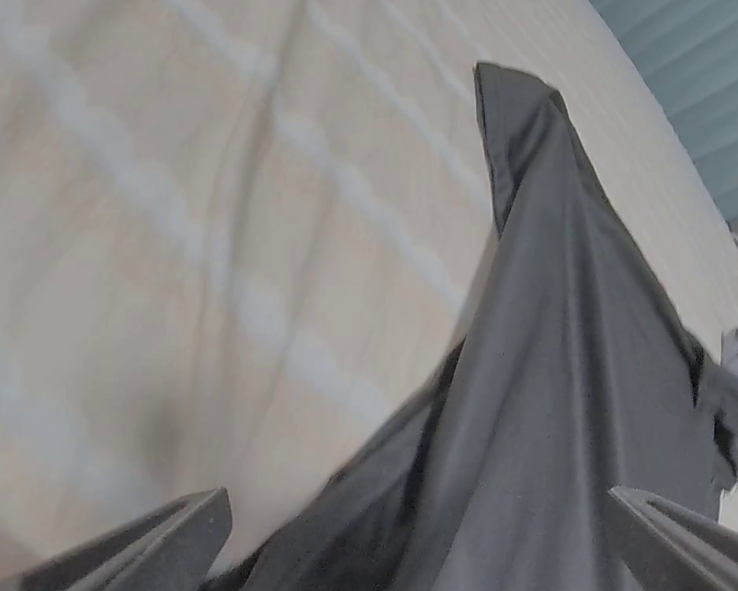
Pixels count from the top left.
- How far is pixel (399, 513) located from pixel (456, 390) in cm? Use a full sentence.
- The direct distance between pixel (399, 513) and pixel (456, 390) works out to 5.6 cm.
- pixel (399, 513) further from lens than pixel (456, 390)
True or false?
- false
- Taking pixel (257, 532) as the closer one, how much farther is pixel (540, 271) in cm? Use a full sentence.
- Subtracting the depth of pixel (257, 532) from that of pixel (540, 271) gives 11.5 cm.
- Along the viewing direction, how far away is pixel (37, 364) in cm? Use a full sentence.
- The camera sees pixel (37, 364) at a depth of 9.9 cm.
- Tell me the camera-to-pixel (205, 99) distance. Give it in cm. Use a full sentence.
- Pixel (205, 99) appears at a camera distance of 14.8 cm.
